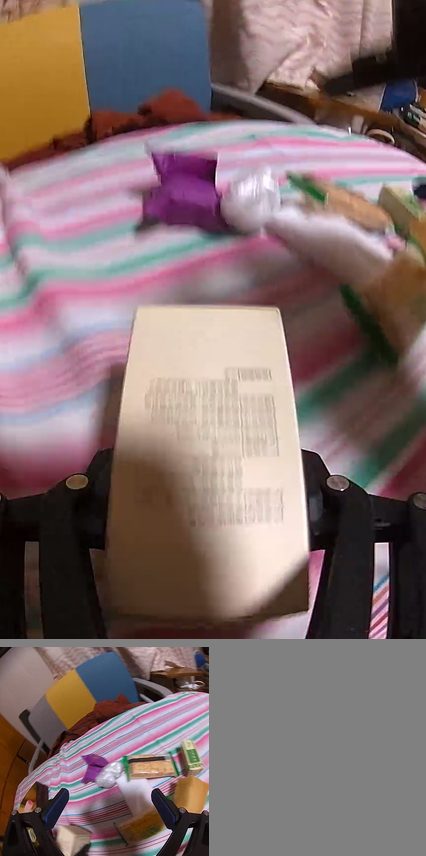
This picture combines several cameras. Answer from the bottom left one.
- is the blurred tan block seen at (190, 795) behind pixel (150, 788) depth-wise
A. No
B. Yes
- A
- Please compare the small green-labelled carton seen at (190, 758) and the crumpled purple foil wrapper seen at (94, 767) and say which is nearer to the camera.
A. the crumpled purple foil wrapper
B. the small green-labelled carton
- B
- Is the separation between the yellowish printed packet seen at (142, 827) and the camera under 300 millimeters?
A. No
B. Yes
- B
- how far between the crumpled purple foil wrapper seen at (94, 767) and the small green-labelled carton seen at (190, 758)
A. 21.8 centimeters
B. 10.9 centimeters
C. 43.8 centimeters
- A
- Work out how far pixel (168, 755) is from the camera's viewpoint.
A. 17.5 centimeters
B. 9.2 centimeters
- A
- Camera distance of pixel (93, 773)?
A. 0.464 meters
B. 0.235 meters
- B
